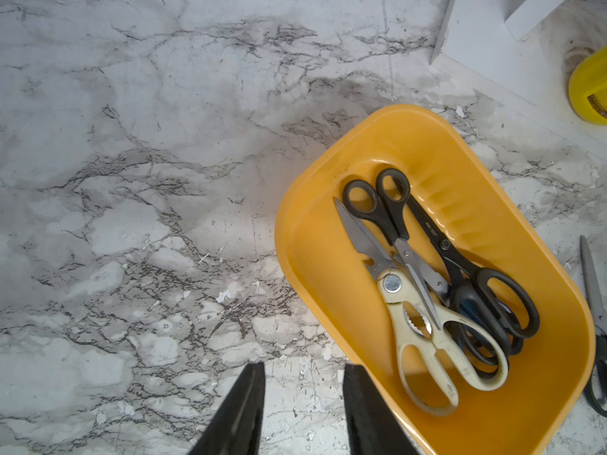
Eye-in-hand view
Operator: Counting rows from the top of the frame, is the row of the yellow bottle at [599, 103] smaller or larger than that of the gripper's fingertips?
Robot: smaller
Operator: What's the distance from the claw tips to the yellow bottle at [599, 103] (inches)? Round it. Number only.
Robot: 15
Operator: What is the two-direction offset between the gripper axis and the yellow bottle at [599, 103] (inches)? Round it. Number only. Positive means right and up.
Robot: (12, 3)
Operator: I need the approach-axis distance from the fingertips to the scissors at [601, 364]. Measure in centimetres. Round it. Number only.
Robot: 11
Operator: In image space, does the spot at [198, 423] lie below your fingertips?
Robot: yes
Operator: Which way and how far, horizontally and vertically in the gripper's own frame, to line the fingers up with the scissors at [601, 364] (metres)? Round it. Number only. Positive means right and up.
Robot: (0.30, -0.14)
